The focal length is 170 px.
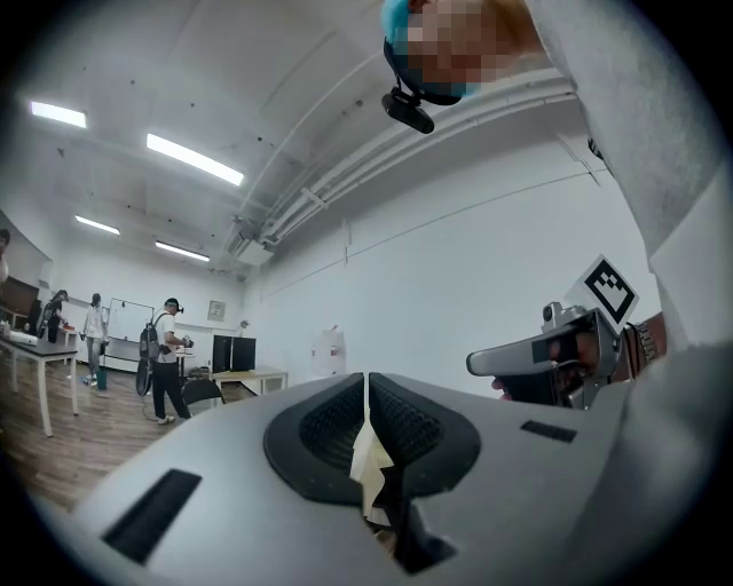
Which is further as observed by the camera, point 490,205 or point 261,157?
point 261,157

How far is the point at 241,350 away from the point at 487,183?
11.301 ft

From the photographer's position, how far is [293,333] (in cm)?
240.3

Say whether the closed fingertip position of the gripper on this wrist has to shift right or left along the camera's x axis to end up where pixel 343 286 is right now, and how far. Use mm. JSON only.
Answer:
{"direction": "left", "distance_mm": 251}

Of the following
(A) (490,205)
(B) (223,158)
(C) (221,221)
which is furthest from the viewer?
(C) (221,221)

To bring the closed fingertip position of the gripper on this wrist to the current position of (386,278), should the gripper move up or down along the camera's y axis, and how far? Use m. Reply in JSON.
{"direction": "up", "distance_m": 0.161}

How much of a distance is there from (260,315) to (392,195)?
339.4cm

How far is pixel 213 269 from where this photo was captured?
4.034m

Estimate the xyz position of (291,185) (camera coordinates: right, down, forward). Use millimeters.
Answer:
(-1028, -1473, 2125)

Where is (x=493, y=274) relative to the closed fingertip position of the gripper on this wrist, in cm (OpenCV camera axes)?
(89.2, -16.6, 93.8)

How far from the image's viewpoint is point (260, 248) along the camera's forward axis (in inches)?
115.55

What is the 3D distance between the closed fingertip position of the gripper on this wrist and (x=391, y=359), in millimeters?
1417

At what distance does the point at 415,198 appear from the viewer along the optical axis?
1.590 meters

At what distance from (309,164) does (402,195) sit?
51.14 inches

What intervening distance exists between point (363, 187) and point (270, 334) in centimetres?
288.5

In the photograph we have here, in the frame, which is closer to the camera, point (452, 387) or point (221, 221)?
point (452, 387)

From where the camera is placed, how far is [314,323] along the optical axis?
2145 millimetres

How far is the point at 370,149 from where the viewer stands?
1.278 metres

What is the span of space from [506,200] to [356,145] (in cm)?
189.6

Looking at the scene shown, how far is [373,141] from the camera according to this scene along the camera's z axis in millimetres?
1215

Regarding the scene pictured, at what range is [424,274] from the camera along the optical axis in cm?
138.0

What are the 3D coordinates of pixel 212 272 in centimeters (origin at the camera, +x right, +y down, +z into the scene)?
(-437.8, -49.5, 404.2)

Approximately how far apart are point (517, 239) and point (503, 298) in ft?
1.436

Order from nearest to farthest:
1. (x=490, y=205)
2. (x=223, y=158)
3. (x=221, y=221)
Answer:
(x=490, y=205), (x=223, y=158), (x=221, y=221)

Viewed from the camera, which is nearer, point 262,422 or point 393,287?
point 262,422

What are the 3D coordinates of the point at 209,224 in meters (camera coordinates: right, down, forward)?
(-3.322, -1.399, 2.836)

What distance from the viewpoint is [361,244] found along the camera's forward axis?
1920mm
